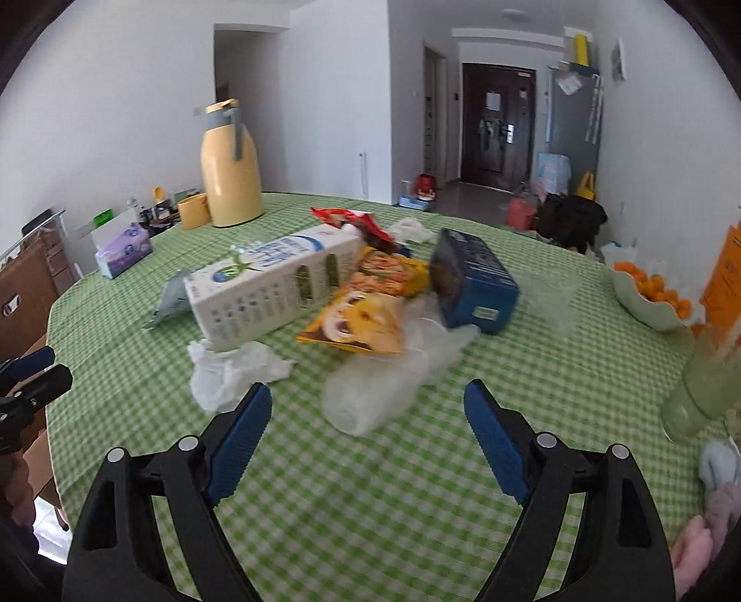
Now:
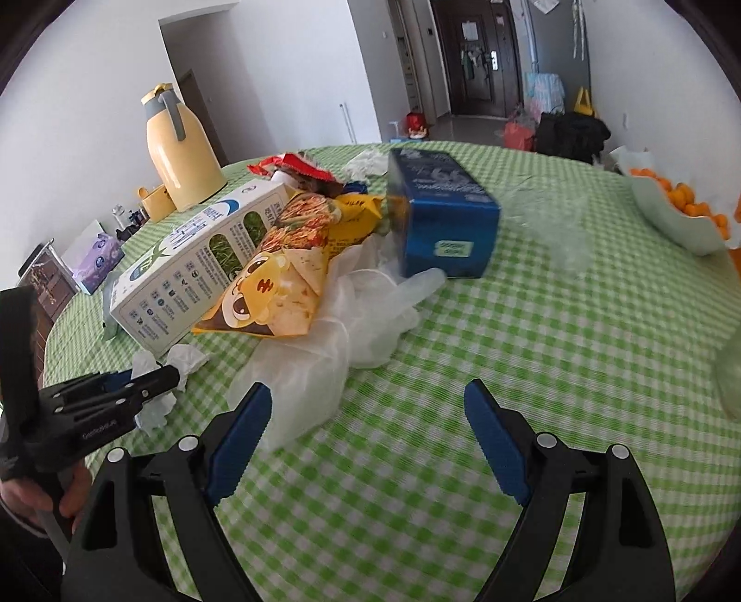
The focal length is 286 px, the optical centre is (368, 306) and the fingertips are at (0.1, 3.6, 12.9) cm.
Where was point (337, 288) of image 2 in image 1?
[413, 327]
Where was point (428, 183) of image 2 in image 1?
[474, 265]
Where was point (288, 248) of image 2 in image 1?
[380, 293]
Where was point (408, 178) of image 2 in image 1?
[460, 258]
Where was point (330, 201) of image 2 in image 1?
[400, 262]
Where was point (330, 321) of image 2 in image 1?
[412, 349]
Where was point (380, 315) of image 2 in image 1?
[441, 349]
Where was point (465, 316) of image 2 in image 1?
[487, 360]
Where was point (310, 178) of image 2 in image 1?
[375, 237]
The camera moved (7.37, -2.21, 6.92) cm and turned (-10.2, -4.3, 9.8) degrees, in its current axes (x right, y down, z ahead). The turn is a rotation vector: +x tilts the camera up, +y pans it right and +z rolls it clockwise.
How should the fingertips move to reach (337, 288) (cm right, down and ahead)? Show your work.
In image 1: (413, 327)
Lens distortion: small
Corrected for the turn = (413, 327) rotated by (10.2, 4.3, -9.8) degrees = (434, 266)
Shift in x = 434 - 337 = 97 px
Pixels from centre = 434 - 368 = 66 px
Depth = (focal length × move right - pixels from centre × move ahead) / shift = (286 × 7.37 - 66 × 6.92) / 97 = (2107.82 - 456.72) / 97 = 1651.1 / 97 = 17.0 cm
Right of the camera = (x - centre x) × depth / focal length = (337 - 368) × 17.0 / 286 = -1.8 cm
Down from the camera = (y - centre y) × depth / focal length = (288 - 306) × 17.0 / 286 = -1.1 cm
From the fingertips = (right, down, depth) - fingertips = (-1.8, -1.1, 17.0) - (0.1, 3.6, 12.9) = (-1.9, -4.7, 4.1) cm
Between the fingers? no
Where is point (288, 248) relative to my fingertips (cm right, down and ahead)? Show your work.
In image 1: (380, 293)
Lens distortion: small
Corrected for the turn = (380, 293) rotated by (10.2, 4.3, -9.8) degrees = (395, 237)
Shift in x = 395 - 288 = 107 px
Pixels from centre = 395 - 368 = 27 px
Depth = (focal length × move right - pixels from centre × move ahead) / shift = (286 × 7.37 - 27 × 6.92) / 107 = (2107.82 - 186.84) / 107 = 1920.98 / 107 = 18.0 cm
Right of the camera ≈ -5.2 cm
Down from the camera ≈ -3.8 cm
From the fingertips = (right, down, depth) - fingertips = (-5.2, -3.8, 18.0) - (0.1, 3.6, 12.9) = (-5.3, -7.4, 5.1) cm
Between the fingers? no
